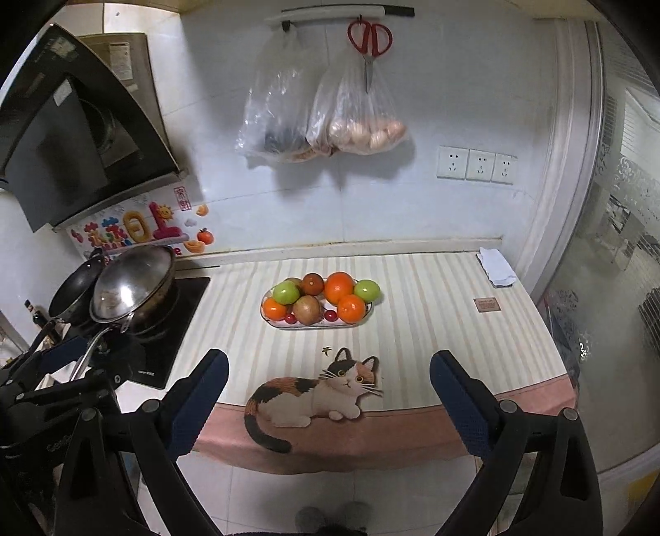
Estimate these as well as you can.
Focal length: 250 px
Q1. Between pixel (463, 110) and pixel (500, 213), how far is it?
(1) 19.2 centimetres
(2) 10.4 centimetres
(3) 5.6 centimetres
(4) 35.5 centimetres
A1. 4

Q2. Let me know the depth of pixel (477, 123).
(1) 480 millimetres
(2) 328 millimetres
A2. 1

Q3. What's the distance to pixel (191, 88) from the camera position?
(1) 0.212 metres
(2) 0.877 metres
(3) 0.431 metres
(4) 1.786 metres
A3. 3

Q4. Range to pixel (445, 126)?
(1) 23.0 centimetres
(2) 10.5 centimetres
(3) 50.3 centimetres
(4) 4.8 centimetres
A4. 3

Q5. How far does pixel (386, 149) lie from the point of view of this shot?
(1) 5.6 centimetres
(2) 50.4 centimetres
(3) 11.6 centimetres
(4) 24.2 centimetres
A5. 2

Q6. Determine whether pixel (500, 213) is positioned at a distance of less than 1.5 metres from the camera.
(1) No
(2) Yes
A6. 2

